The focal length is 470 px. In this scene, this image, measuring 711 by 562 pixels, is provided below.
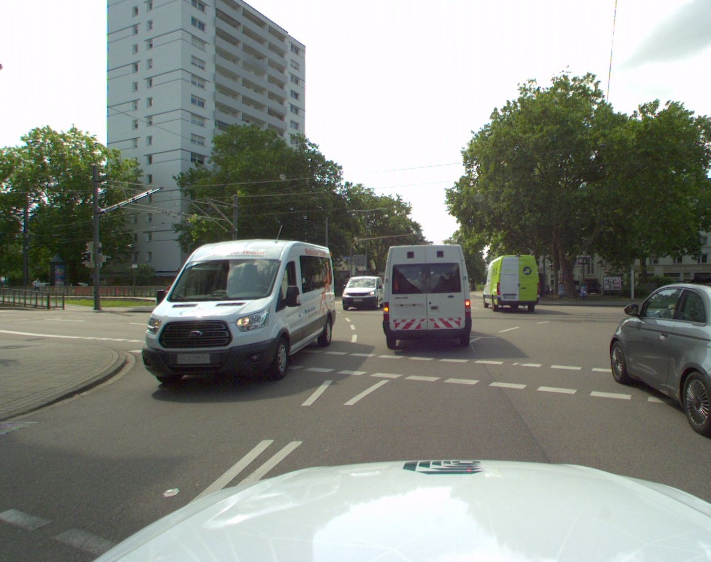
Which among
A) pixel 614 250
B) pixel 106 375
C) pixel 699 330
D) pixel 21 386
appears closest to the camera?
pixel 699 330

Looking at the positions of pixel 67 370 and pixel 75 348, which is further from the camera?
pixel 75 348

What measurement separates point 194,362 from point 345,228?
56.1m

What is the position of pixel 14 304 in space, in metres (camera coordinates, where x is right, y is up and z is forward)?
(-20.00, -1.39, 32.58)

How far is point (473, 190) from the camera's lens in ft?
126

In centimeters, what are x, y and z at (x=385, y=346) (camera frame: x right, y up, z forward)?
(80, -151, 1114)

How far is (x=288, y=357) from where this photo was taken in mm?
8373

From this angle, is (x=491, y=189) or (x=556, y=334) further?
(x=491, y=189)

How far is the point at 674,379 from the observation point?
15.2 feet

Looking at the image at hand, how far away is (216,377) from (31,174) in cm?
6861

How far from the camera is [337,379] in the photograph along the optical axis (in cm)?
770

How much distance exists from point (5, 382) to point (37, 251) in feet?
231

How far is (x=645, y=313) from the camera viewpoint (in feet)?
18.4

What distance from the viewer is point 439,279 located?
41.2ft

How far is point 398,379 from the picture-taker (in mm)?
7336

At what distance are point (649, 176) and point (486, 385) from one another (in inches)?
1425

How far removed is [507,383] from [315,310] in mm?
4859

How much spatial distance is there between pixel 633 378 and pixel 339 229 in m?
56.4

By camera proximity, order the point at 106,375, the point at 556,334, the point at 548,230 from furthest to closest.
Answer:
the point at 548,230, the point at 556,334, the point at 106,375

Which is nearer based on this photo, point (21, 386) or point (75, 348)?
point (21, 386)

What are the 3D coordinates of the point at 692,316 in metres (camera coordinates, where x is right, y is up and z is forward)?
(3.67, -0.38, 4.58)

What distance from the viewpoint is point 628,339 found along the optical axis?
5880mm

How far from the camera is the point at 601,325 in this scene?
13989 mm
